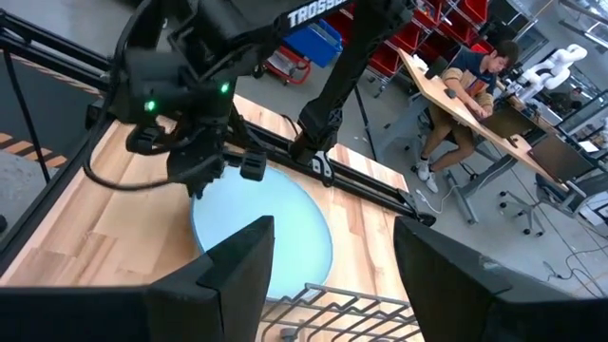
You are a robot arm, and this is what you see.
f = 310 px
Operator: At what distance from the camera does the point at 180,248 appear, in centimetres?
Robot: about 44.2 cm
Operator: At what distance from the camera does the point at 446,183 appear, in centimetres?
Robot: about 321.7 cm
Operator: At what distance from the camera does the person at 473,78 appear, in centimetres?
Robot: about 260.6 cm
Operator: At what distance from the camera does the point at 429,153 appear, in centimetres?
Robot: about 280.9 cm
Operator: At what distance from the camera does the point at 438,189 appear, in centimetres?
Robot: about 299.9 cm
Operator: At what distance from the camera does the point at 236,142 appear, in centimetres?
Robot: about 63.6 cm
